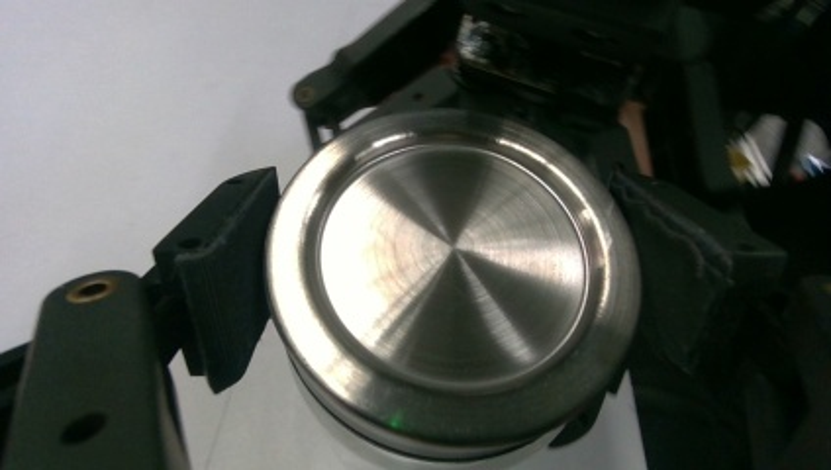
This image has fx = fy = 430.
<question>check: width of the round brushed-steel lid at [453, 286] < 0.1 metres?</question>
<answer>Yes.</answer>
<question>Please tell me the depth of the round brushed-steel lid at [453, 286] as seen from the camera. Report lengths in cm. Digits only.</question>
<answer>7.8</answer>
